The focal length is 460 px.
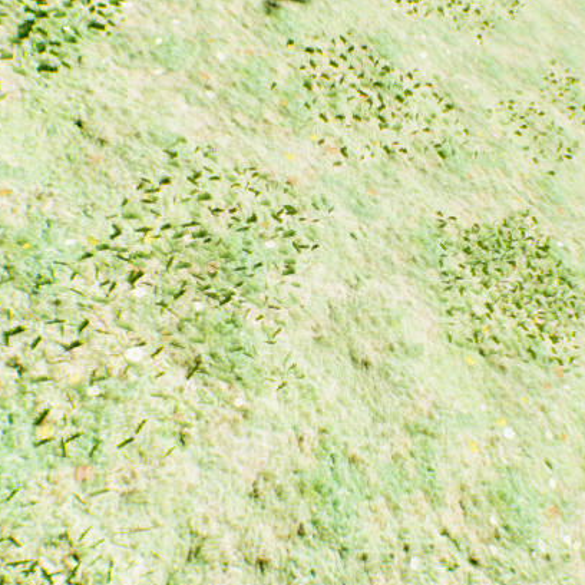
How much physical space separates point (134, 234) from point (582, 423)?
4.26m

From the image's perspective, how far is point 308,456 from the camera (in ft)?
10.8

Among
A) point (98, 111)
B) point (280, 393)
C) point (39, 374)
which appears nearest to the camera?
point (39, 374)

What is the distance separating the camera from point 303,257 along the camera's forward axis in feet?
13.2

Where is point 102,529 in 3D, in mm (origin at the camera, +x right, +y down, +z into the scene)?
(-1032, 1317, 2846)

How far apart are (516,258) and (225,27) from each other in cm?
416

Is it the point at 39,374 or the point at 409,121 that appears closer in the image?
the point at 39,374

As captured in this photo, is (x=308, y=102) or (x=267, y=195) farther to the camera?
(x=308, y=102)

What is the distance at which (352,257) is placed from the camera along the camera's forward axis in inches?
164

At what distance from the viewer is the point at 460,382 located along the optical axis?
12.7 feet

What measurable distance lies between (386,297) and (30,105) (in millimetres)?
3346

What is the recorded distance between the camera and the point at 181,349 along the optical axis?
3.40 metres

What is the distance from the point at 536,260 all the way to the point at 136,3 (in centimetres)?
513

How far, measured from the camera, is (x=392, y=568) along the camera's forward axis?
311 cm

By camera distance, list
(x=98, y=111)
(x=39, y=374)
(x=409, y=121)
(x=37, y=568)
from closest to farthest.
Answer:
(x=37, y=568) → (x=39, y=374) → (x=98, y=111) → (x=409, y=121)

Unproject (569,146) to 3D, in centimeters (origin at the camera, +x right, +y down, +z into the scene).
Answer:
(412, -216, 618)

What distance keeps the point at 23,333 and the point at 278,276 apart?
69.2 inches

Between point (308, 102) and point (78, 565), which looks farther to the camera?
point (308, 102)

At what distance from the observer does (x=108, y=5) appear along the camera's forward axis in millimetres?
4755

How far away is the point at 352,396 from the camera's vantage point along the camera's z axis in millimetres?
3571

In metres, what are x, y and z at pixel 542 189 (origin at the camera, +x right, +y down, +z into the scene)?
(3.26, -1.33, 5.49)

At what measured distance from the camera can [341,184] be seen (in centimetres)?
454

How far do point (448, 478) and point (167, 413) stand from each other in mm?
2112
